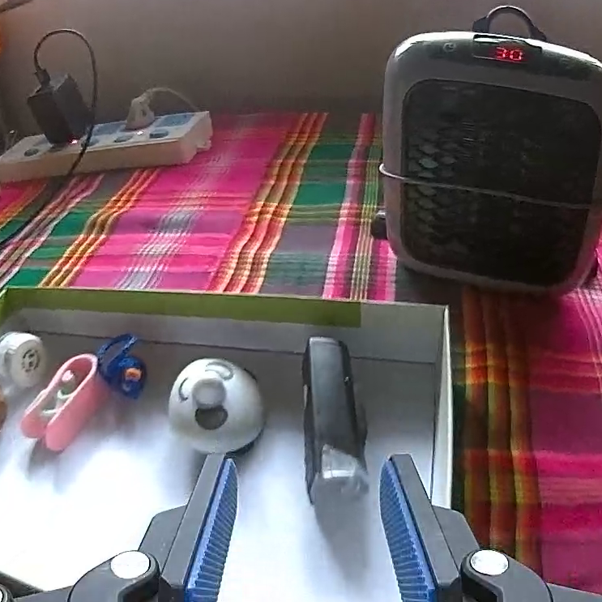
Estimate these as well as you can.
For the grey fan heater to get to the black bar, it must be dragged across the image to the left.
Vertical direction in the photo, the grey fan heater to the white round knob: down.
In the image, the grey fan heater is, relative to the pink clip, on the right.
